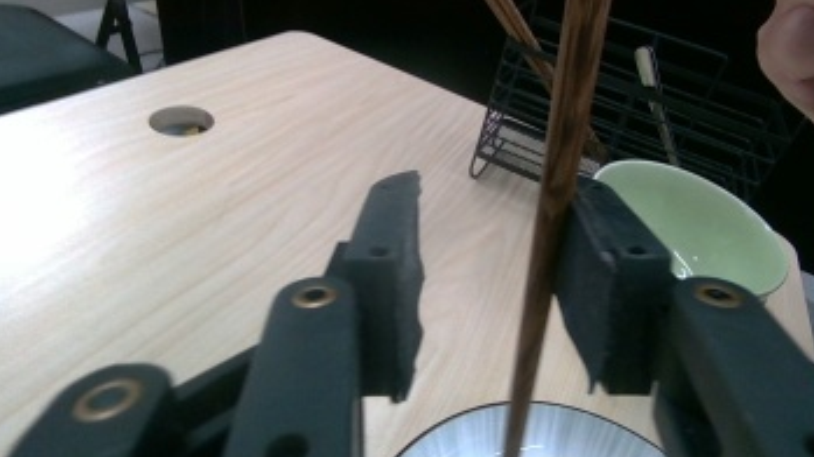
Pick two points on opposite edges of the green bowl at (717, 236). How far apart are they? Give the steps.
Physical size ≈ 11.6 cm
Opposite edges: (633, 161), (767, 294)
Size in pixels = √((767 − 633)² + (294 − 161)²) = 189 px
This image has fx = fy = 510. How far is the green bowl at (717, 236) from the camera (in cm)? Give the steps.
Depth = focal length × physical size ÷ size in pixels = 510 × 11.6 ÷ 189 = 31.3 cm
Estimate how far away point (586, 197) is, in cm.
9.5
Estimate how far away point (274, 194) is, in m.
0.374
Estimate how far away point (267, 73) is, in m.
0.526
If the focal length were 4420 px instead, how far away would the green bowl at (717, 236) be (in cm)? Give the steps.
Depth = focal length × physical size ÷ size in pixels = 4420 × 11.6 ÷ 189 = 271.3 cm
